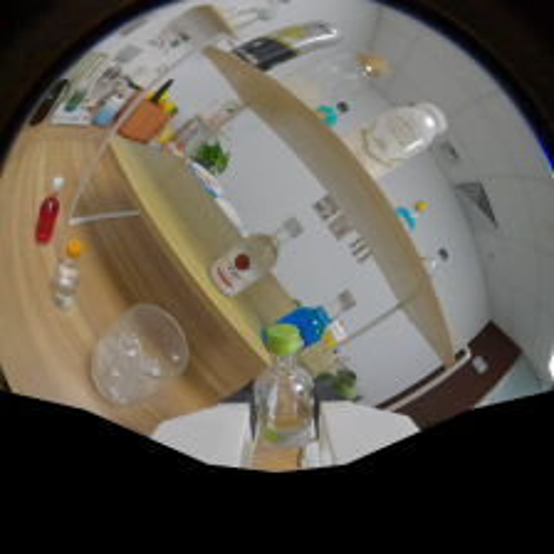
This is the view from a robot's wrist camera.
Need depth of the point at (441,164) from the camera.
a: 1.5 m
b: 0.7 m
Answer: a
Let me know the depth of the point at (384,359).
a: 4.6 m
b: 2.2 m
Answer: b
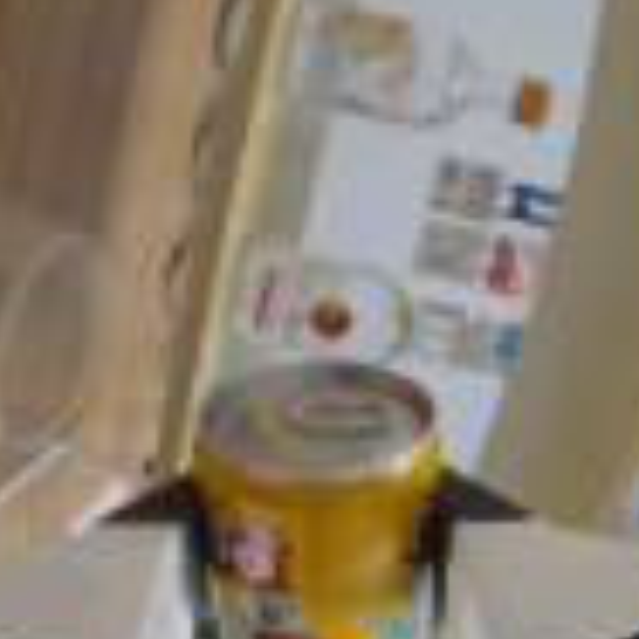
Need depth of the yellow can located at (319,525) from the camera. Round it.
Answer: 0.1 m
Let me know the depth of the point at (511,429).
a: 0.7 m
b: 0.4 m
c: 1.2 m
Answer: b
